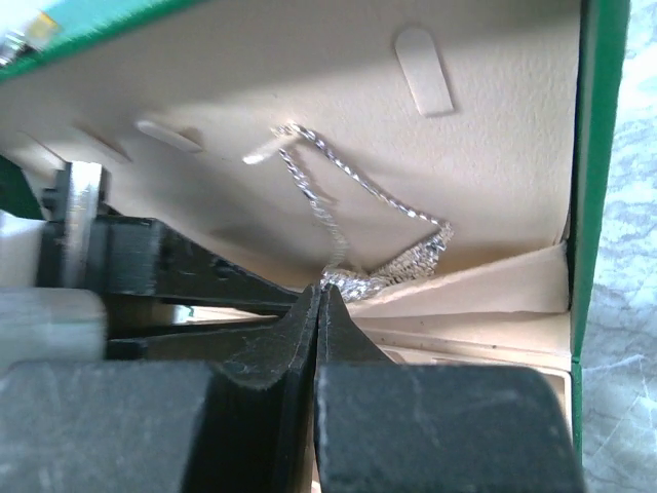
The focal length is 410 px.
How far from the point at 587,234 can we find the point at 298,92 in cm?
8.4

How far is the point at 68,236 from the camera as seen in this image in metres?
0.109

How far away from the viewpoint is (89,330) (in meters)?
0.097

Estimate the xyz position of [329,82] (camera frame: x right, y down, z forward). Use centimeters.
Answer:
(-0.2, -3.9, 9.7)

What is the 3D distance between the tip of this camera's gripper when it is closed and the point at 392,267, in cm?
3.9

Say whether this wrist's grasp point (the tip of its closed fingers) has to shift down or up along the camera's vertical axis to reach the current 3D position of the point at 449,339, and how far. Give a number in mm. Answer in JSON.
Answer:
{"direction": "down", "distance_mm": 25}

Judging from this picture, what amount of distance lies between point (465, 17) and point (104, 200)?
107 millimetres

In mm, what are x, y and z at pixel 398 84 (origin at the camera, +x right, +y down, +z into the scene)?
(14, -37, 93)

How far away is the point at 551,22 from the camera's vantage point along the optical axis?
0.073 m

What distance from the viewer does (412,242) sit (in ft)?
0.510

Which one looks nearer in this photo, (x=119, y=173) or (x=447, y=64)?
(x=447, y=64)

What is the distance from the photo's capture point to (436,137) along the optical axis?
0.341ft

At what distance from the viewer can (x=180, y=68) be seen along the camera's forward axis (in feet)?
0.343

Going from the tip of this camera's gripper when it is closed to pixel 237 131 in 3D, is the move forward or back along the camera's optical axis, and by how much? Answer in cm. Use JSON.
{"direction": "back", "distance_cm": 2.7}

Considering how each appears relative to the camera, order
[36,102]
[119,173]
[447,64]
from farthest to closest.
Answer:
[119,173]
[36,102]
[447,64]

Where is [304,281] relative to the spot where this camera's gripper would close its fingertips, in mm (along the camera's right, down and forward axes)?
(-13, 3, 78)

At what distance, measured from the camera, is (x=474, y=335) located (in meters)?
0.180

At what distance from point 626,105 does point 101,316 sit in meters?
0.279

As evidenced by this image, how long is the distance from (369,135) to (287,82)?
0.025 metres

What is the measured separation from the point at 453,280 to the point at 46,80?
152 millimetres

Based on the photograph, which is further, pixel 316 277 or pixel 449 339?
pixel 316 277

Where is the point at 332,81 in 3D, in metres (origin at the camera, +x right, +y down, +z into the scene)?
(-0.001, -0.039, 0.097)

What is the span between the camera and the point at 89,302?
0.099 meters

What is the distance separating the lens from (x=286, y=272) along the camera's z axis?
0.727ft

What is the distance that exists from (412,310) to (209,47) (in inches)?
5.24

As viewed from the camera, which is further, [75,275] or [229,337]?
[229,337]

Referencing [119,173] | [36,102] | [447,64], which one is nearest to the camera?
[447,64]
